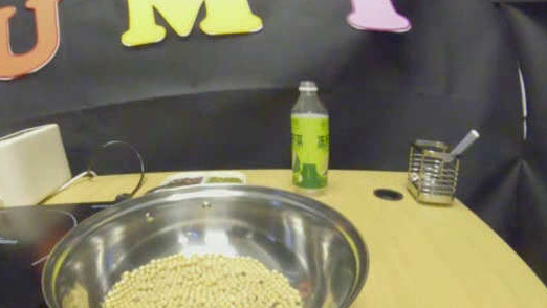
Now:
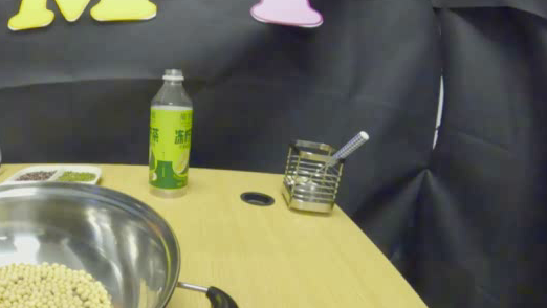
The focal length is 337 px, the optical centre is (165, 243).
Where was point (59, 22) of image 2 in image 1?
[171, 37]
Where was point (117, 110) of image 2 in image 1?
[244, 119]
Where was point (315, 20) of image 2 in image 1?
[404, 25]
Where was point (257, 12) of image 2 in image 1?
[353, 20]
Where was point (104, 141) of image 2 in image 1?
[230, 149]
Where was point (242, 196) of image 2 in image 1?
[374, 192]
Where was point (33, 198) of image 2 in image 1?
[221, 198]
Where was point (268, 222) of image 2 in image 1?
[402, 215]
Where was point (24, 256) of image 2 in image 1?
[213, 249]
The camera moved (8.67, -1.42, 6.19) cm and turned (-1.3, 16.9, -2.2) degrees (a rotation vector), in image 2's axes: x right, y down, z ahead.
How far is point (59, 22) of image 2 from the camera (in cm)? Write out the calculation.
Match in image 1: (171, 37)
Lens distortion: too large to triangulate
Depth ≈ 60.1 cm
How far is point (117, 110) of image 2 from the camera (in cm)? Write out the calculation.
Match in image 1: (244, 119)
Lens distortion: too large to triangulate
Depth ≈ 70.1 cm
